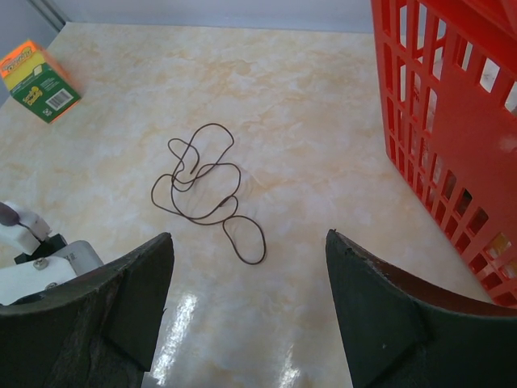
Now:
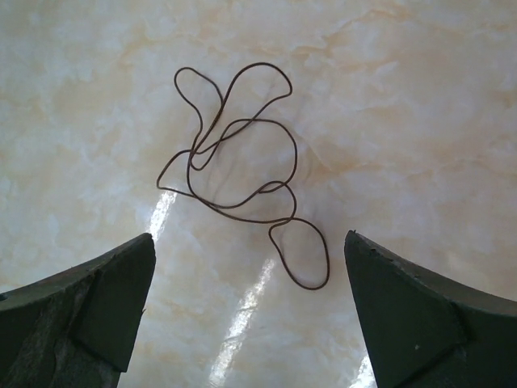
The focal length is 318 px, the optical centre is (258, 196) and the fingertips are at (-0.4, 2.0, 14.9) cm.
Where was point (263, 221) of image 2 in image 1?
[219, 221]
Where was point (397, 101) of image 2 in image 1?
[303, 143]
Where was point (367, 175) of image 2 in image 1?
[287, 187]
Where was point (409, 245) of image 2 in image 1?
[318, 227]
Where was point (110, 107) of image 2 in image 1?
[130, 168]
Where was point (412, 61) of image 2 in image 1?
[310, 121]
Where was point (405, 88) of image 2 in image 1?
[307, 135]
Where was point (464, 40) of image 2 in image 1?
[339, 106]
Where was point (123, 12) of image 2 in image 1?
[143, 117]
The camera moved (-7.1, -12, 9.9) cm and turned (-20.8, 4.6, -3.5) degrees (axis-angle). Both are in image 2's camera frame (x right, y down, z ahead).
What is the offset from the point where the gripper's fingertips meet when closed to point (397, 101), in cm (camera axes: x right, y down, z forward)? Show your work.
Same point in image 1: (303, 143)
Lens distortion: small
Without the rotation = (303, 143) rotated by (20.8, -4.6, 3.5) degrees = (289, 14)
Parallax in x = 289 − 397 = -108 px
Pixels from centre = 289 − 258 = 31 px
Depth = (focal length × move right − pixels from centre × move ahead) ÷ parallax = (318 × (-7.1) − 31 × 9.9) ÷ (-108) = (-2257.8 − 306.9) ÷ (-108) = -2564.7 ÷ (-108) = 23.7 cm
Right of the camera = (x − centre x) × depth ÷ focal length = (397 − 258) × 23.7 ÷ 318 = 10.4 cm
Down from the camera = (y − centre y) × depth ÷ focal length = (101 − 196) × 23.7 ÷ 318 = -7.1 cm
Offset = (right, down, depth) − fingertips = (10.4, -7.1, 23.7) − (-0.4, 2.0, 14.9) = (10.8, -9.1, 8.8) cm
Between the fingers? no
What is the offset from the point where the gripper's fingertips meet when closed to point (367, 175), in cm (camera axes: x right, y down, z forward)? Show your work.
Same point in image 1: (287, 187)
Lens distortion: small
Without the rotation = (287, 187) rotated by (20.8, -4.6, 3.5) degrees = (267, 66)
Parallax in y = 66 − 175 = -109 px
Pixels from centre = 66 − 196 = -130 px
Depth = (focal length × move down − pixels from centre × move ahead) ÷ parallax = (318 × (-12) − (-130) × 9.9) ÷ (-109) = (-3816 − (-1287)) ÷ (-109) = -2529 ÷ (-109) = 23.2 cm
Right of the camera = (x − centre x) × depth ÷ focal length = (367 − 258) × 23.2 ÷ 318 = 8.0 cm
Down from the camera = (y − centre y) × depth ÷ focal length = (175 − 196) × 23.2 ÷ 318 = -1.5 cm
Offset = (right, down, depth) − fingertips = (8.0, -1.5, 23.2) − (-0.4, 2.0, 14.9) = (8.4, -3.5, 8.3) cm
Between the fingers? no
